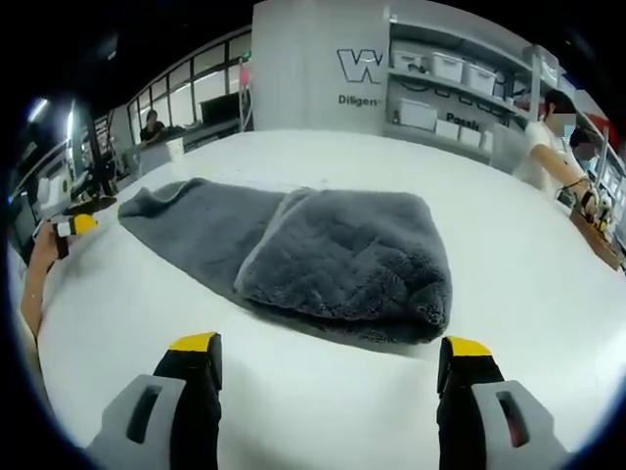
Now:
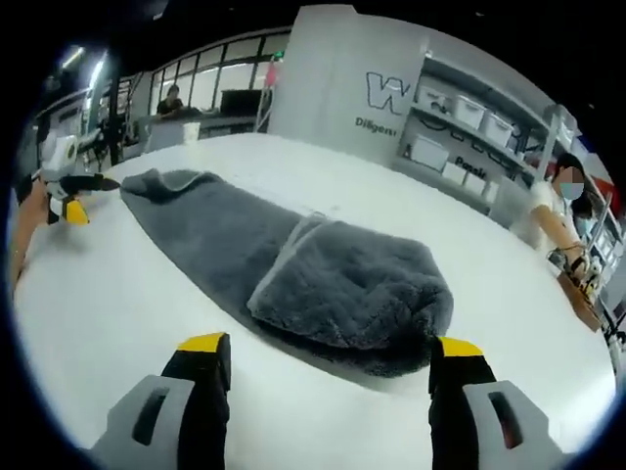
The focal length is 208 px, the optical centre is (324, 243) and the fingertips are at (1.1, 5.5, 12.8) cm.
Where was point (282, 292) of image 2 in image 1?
[265, 268]
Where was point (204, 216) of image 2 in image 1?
[195, 217]
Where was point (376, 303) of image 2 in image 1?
[362, 271]
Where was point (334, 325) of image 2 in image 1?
[318, 296]
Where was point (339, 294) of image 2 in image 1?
[325, 260]
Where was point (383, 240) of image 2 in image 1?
[371, 198]
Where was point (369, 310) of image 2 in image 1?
[355, 279]
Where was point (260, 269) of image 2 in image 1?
[247, 250]
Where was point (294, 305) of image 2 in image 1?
[278, 279]
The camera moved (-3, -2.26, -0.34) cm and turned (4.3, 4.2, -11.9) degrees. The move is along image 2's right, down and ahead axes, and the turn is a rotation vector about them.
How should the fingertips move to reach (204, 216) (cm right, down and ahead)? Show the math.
Same point in image 1: (195, 217)
Lens distortion: too large to triangulate
Depth ≈ 25.0 cm
Right of the camera ≈ -16.6 cm
Down from the camera ≈ -3.7 cm
Offset = (right, down, depth) − fingertips = (-16.6, -3.7, 25.0) − (1.1, 5.5, 12.8) = (-17.7, -9.2, 12.2) cm
Between the fingers? no
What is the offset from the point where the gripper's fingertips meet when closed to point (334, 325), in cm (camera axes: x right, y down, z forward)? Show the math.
Same point in image 1: (318, 296)
Lens distortion: small
Corrected for the turn = (318, 296) rotated by (-4.3, -4.2, 11.9) degrees = (290, 309)
Parallax in x = 290 − 334 = -44 px
Pixels from centre = 290 − 324 = -34 px
Depth = (focal length × move right − pixels from centre × move ahead) / parallax = (208 × (-3) − (-34) × (-0.34)) / (-44) = (-624 − 11.56) / (-44) = -635.56 / (-44) = 14.4 cm
Right of the camera ≈ 0.7 cm
Down from the camera ≈ 6.0 cm
Offset = (right, down, depth) − fingertips = (0.7, 6.0, 14.4) − (1.1, 5.5, 12.8) = (-0.4, 0.5, 1.6) cm
Between the fingers? no
